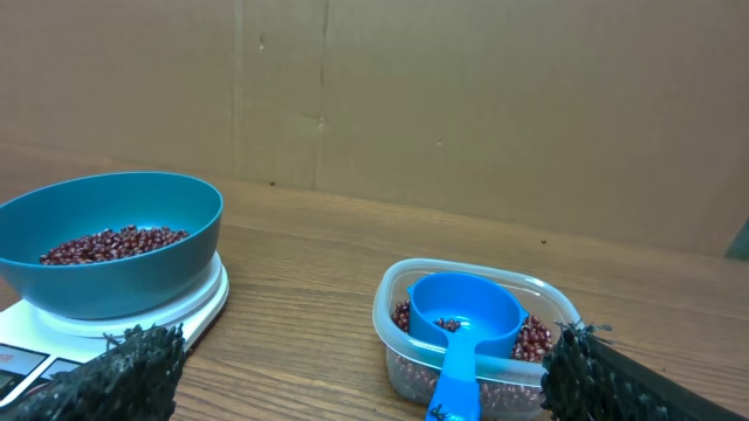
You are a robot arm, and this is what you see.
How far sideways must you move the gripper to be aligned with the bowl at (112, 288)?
18.1 centimeters to the left.
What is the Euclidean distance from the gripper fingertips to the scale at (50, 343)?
It measures 30.8 centimeters.
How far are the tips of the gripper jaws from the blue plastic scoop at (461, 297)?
The gap is 25.9 centimeters.
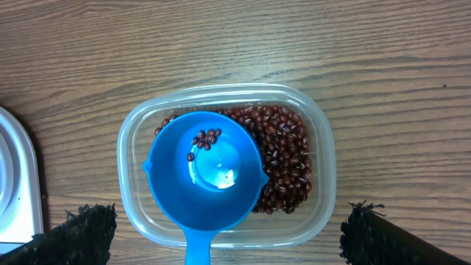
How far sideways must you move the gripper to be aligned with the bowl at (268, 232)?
2.6 centimeters to the right.
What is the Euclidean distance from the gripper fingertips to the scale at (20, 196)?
It measures 28.4 centimeters.
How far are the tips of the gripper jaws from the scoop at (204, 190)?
The gap is 12.8 centimeters.
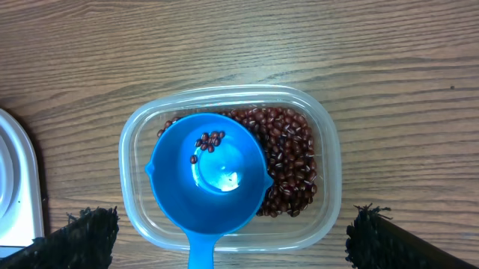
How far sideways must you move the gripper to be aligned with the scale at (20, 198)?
23.2 centimeters to the left.
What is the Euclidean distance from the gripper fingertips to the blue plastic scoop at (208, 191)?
It measures 12.9 centimeters.
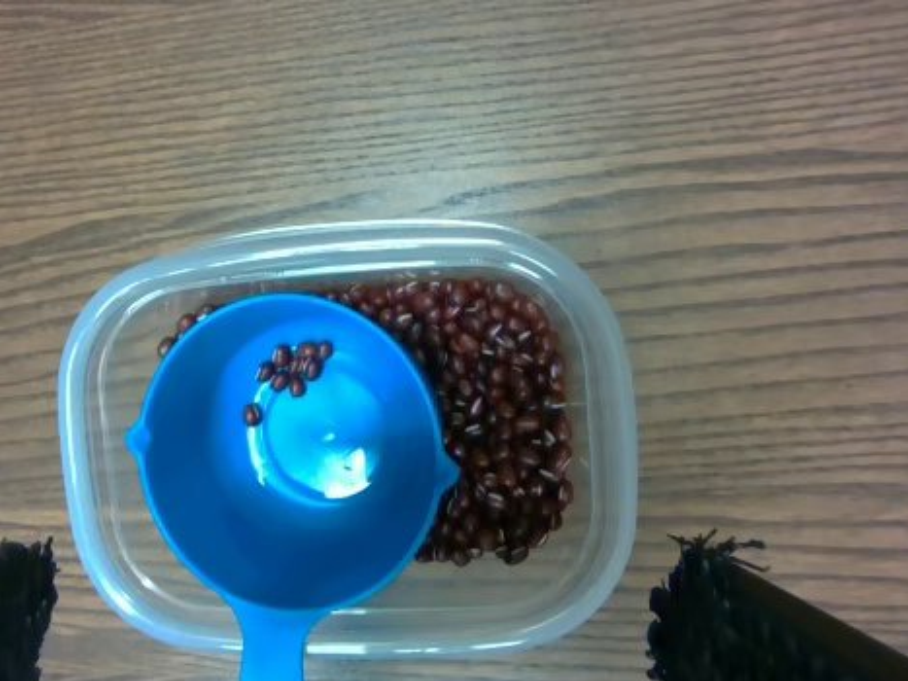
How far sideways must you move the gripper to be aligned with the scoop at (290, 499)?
2.7 centimeters to the left.
